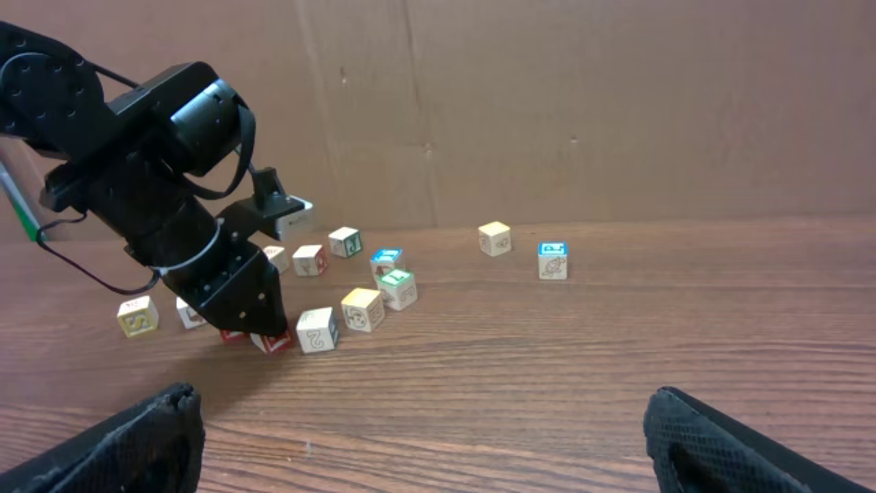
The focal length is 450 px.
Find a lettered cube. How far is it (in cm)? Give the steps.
Position in the image: (494, 232)
Edge pixels: (493, 222), (496, 255)
Size in pixels = √((496 − 493)² + (255 − 222)²) = 33 px
True size ≈ 4.1 cm
Distance = focal length × true size ÷ size in pixels = 450 × 4.1 ÷ 33 = 55.9 cm
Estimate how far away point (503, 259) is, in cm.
54.0
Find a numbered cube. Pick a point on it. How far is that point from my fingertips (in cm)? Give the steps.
Where the fingertips would meet: at (433, 407), depth ≈ 9.5 cm
Numbered cube: at (318, 326), depth ≈ 41.0 cm
Forward = object depth − fingertip depth = 41.0 − 9.5 = 31.5 cm
Right of the fingertips ≈ -10.7 cm
Down from the fingertips ≈ 4.1 cm
Total distance = √(forward² + right² + down²) = √(31.5² + (-10.7)² + 4.1²) = 33.5 cm
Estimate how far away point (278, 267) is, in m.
0.58
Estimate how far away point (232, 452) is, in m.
0.33
